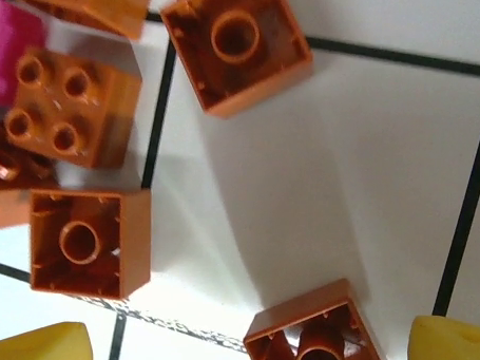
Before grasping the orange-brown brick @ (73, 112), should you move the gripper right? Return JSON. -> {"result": false}
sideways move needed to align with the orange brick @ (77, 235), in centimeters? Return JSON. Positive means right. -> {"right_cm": -5.3}
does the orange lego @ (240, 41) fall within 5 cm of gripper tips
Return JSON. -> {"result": false}
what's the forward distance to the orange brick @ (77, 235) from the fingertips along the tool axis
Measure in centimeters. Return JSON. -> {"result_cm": 4.2}
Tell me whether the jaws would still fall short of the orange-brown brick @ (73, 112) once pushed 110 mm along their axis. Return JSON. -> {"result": false}
